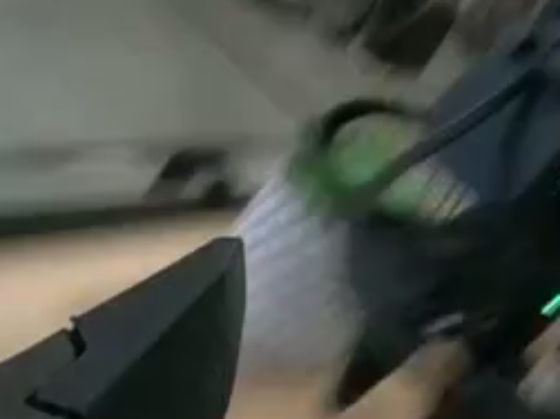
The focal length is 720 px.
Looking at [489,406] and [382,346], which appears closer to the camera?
[489,406]

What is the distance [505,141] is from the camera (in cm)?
28.5

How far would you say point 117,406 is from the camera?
6.7 cm

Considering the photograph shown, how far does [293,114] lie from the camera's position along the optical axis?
3.567 metres

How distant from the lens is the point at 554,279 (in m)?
0.295

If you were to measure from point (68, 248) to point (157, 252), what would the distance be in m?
0.078

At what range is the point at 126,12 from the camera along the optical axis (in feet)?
11.733

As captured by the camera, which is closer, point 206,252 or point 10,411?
point 10,411

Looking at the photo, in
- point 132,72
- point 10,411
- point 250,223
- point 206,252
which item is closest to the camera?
point 10,411

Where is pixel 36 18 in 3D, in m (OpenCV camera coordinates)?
(-1.000, -0.798, 3.063)

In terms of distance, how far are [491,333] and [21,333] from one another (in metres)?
0.313

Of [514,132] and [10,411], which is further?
[514,132]

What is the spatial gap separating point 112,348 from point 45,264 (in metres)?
0.502

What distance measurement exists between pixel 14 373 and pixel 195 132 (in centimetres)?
290.2

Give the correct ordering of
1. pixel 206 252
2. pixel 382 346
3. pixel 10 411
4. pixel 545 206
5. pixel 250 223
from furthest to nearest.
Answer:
pixel 250 223 → pixel 382 346 → pixel 545 206 → pixel 206 252 → pixel 10 411

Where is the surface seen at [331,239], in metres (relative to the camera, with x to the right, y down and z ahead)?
(0.039, 0.021, 0.531)

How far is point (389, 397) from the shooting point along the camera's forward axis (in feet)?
2.042

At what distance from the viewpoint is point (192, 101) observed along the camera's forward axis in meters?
3.158

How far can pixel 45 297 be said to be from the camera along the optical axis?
0.524 meters

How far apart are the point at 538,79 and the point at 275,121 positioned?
3.153 m

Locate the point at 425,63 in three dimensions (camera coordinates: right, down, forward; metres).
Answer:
(0.961, -0.964, 4.638)

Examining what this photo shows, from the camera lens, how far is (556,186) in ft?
0.902
